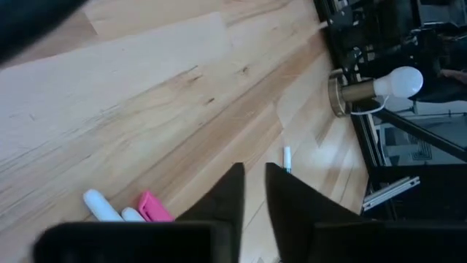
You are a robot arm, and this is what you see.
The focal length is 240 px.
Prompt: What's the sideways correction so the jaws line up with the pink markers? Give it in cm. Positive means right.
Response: -7.0

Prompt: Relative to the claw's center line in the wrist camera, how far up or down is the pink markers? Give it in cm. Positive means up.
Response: -6.1

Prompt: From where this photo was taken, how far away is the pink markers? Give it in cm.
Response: 18.0

